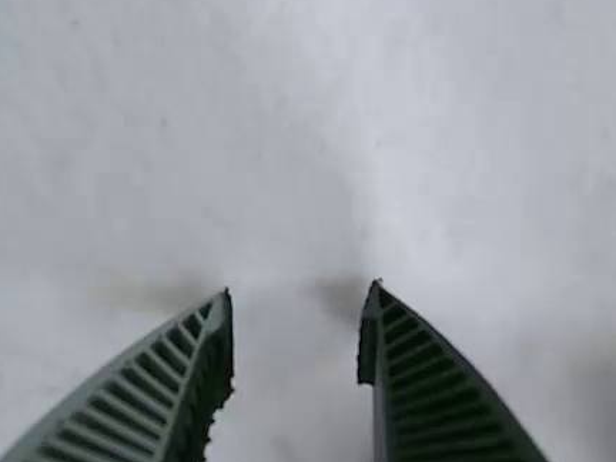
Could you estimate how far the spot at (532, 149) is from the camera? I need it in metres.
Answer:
About 0.128 m.
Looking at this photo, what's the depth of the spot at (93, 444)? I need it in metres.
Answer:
About 0.080 m.
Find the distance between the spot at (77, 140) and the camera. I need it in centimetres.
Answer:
It's about 12.2 cm away.
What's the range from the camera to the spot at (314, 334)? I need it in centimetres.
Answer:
Roughly 13.4 cm.
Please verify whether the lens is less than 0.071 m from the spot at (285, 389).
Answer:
Nope
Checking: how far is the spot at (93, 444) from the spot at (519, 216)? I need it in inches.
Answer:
3.6 in
